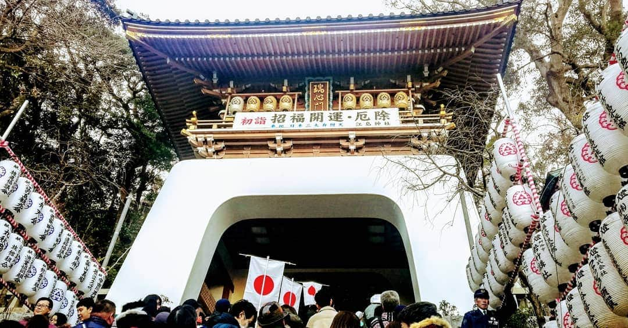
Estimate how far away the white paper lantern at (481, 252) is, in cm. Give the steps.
Opposite edges: (474, 241), (487, 261)
Real size ≈ 32.1 cm
Size in the image = sqrt((487 - 474)^2 + (261 - 241)^2) = 24 px
Focal length ≈ 390 px
Distance from the camera = focal length * real size / size in the image = 390 * 32.1 / 24 = 521.6 cm
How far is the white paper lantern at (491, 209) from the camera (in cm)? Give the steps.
Opposite edges: (486, 192), (499, 223)
Real size ≈ 39.4 cm
Size in the image = sqrt((499 - 486)^2 + (223 - 192)^2) = 34 px
Distance from the camera = focal length * real size / size in the image = 390 * 39.4 / 34 = 451.9 cm
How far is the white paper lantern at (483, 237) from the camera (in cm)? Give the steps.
Opposite edges: (479, 223), (487, 252)
Real size ≈ 39.1 cm
Size in the image = sqrt((487 - 479)^2 + (252 - 223)^2) = 30 px
Distance from the camera = focal length * real size / size in the image = 390 * 39.1 / 30 = 508.3 cm
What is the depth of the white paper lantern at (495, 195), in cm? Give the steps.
Opposite edges: (487, 180), (503, 208)
Real size ≈ 37.2 cm
Size in the image = sqrt((503 - 487)^2 + (208 - 180)^2) = 32 px
Distance from the camera = focal length * real size / size in the image = 390 * 37.2 / 32 = 453.4 cm
